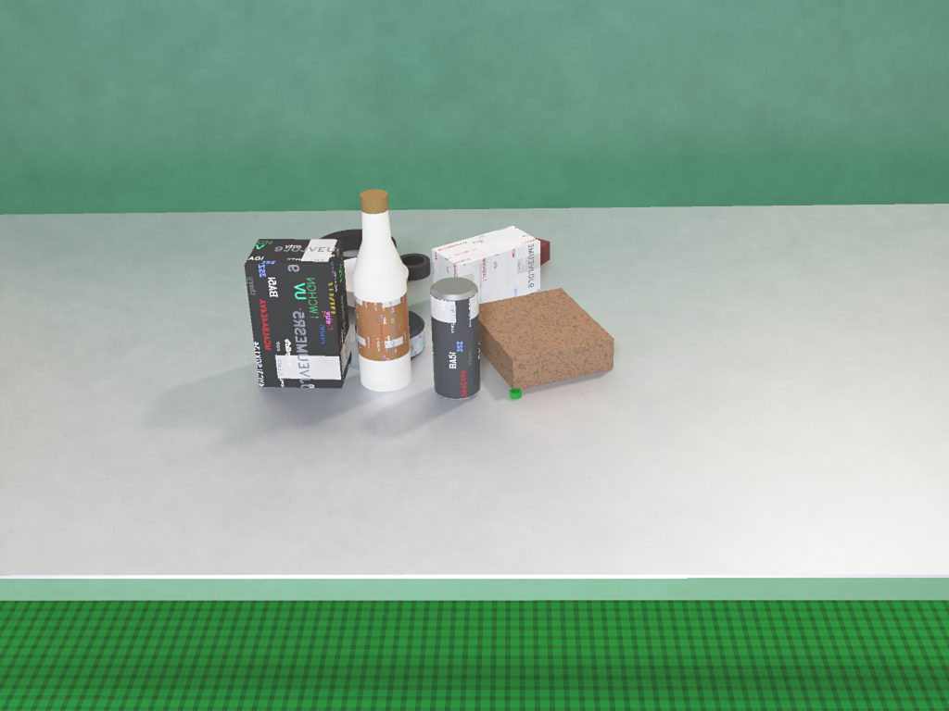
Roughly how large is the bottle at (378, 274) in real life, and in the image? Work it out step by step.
Physical size ≈ 23.6 cm
Edge pixels: (372, 190), (387, 390)
Size in the image = √((387 - 372)² + (390 - 190)²) = 201 px
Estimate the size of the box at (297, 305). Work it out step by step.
Physical size ≈ 17.1 cm
Edge pixels: (292, 239), (304, 387)
Size in the image = √((304 - 292)² + (387 - 239)²) = 148 px
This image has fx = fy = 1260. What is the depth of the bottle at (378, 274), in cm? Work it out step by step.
Depth = focal length × physical size / size in the image = 1260 × 23.6 / 201 = 147.9 cm
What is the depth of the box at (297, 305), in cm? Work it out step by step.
Depth = focal length × physical size / size in the image = 1260 × 17.1 / 148 = 145.6 cm
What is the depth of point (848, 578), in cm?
114.2
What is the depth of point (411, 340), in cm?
149.7
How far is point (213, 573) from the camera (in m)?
1.166
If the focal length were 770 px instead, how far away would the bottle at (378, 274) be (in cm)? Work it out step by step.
Depth = focal length × physical size / size in the image = 770 × 23.6 / 201 = 90.4 cm
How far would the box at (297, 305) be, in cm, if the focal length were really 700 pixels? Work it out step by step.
Depth = focal length × physical size / size in the image = 700 × 17.1 / 148 = 80.9 cm
